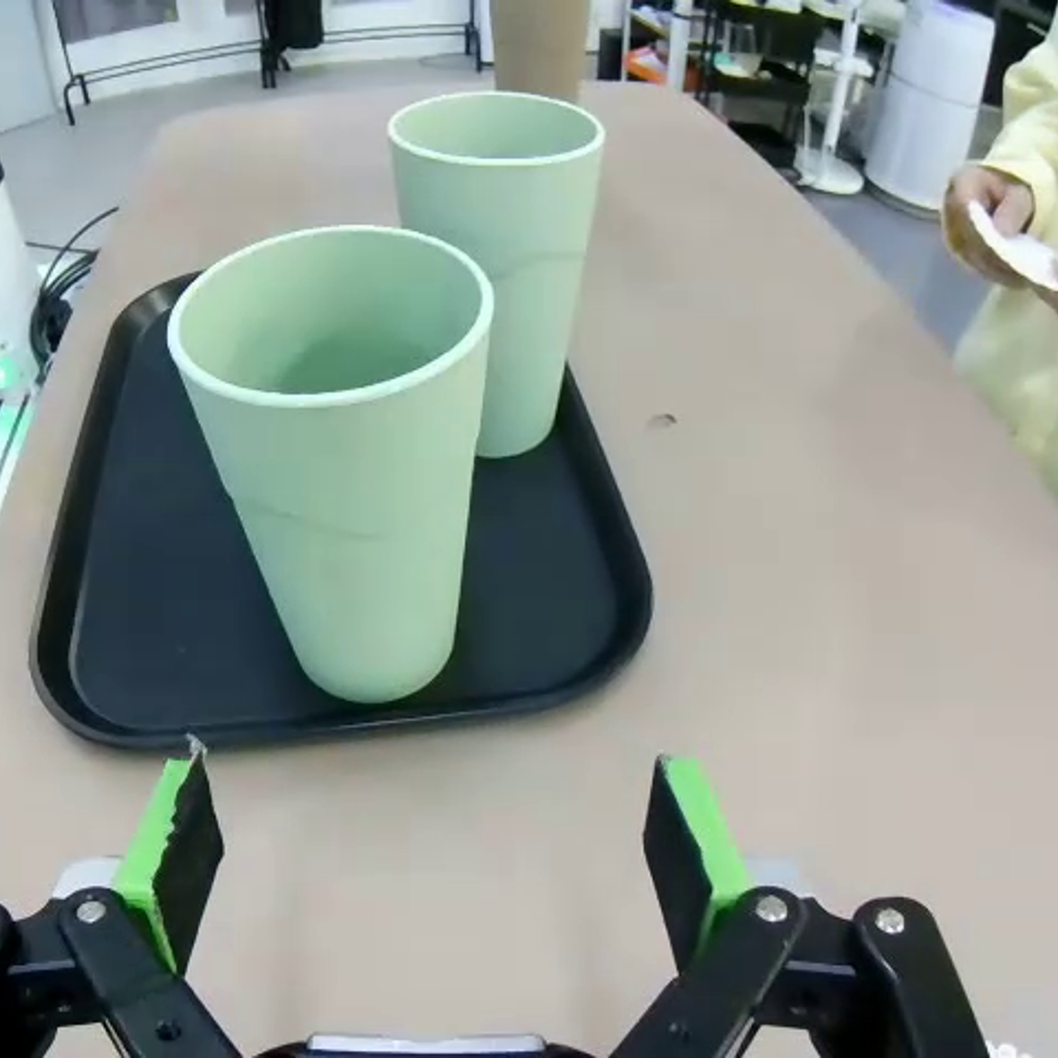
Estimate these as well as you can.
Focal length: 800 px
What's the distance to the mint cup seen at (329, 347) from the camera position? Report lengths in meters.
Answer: The estimated depth of the mint cup seen at (329, 347) from the camera is 0.261 m.
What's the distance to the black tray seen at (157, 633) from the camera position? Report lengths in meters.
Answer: The estimated depth of the black tray seen at (157, 633) from the camera is 0.332 m.
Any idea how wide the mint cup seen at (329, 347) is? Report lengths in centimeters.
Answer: The mint cup seen at (329, 347) is roughly 7.5 cm across.
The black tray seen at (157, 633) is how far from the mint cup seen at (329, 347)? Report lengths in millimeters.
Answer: The vector from the mint cup seen at (329, 347) to the black tray seen at (157, 633) has a length of 151 mm.
